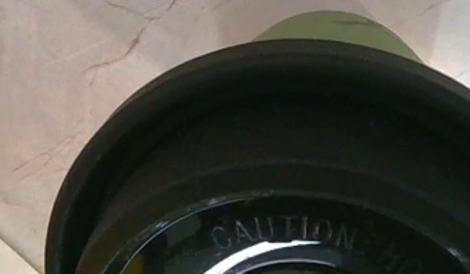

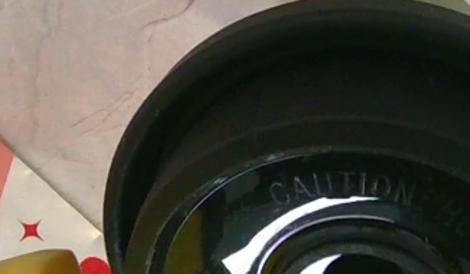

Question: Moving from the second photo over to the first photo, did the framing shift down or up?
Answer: up

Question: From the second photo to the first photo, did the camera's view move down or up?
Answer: up

